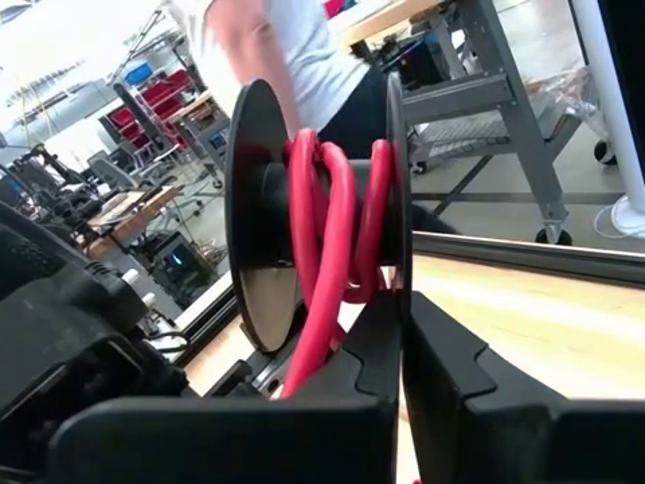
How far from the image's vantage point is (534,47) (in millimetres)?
2457

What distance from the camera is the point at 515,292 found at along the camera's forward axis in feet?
1.398

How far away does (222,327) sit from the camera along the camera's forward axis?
0.725 meters

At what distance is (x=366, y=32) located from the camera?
1.304 metres

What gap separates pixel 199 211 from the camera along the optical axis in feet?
14.201

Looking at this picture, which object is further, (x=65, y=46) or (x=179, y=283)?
(x=65, y=46)

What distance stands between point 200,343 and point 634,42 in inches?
52.10

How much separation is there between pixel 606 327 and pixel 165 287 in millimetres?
2455

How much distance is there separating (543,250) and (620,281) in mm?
76

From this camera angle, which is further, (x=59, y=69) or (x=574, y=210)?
(x=59, y=69)

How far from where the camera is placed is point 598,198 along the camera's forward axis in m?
1.600

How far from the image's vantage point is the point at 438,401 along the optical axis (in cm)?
6.8

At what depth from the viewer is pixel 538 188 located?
1.342 metres

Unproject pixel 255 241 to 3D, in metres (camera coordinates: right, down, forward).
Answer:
(-0.017, 0.000, 0.113)

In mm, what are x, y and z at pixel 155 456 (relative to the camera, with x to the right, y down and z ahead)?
(-13, 17, 35)

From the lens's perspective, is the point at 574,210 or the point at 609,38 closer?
the point at 609,38

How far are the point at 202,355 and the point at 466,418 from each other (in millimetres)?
690

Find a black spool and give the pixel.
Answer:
(274, 202)
